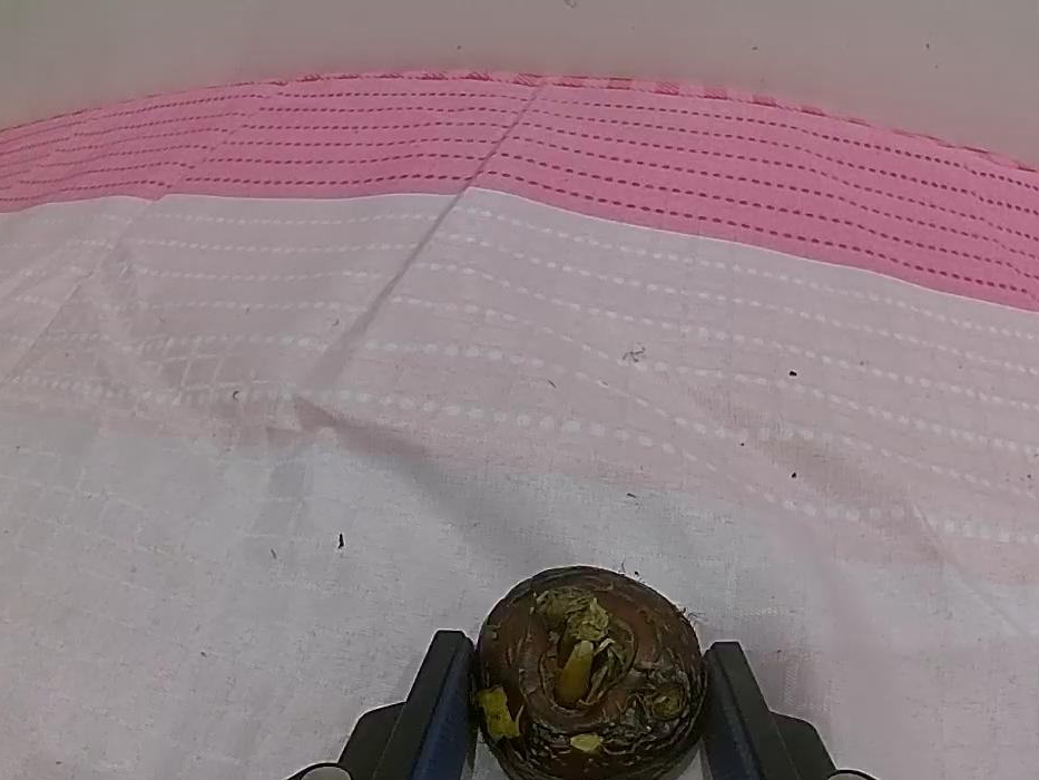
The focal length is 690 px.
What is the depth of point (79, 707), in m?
0.11
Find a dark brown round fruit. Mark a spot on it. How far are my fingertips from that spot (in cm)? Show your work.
Where the fingertips would meet: pixel (590, 668), depth ≈ 12.9 cm
Dark brown round fruit: pixel (590, 672), depth ≈ 10.3 cm
Forward = object depth - fingertip depth = 10.3 - 12.9 = -2.6 cm
Right of the fingertips ≈ 0.0 cm
Down from the fingertips ≈ -0.7 cm
Total distance = √(forward² + right² + down²) = √((-2.6)² + 0.0² + (-0.7)²) = 2.7 cm
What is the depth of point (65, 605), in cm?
12.5
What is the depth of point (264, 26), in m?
0.32
